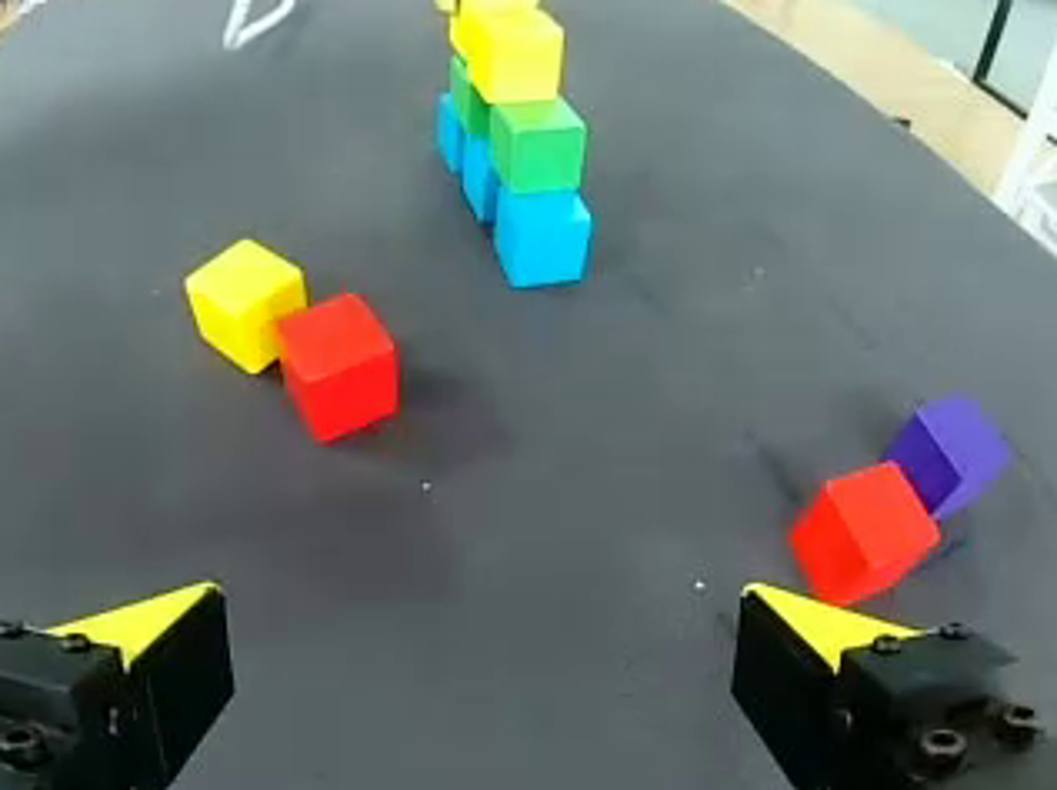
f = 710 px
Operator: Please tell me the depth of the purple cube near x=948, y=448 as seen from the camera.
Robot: 7.7 in
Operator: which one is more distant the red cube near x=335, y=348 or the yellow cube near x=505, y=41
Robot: the yellow cube
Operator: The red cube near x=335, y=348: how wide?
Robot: 1.3 in
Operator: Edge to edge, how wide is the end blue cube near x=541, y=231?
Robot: 1.4 in
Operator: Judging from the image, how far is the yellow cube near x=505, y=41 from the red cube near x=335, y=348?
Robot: 5.2 in
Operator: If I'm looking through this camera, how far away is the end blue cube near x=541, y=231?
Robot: 10.4 in
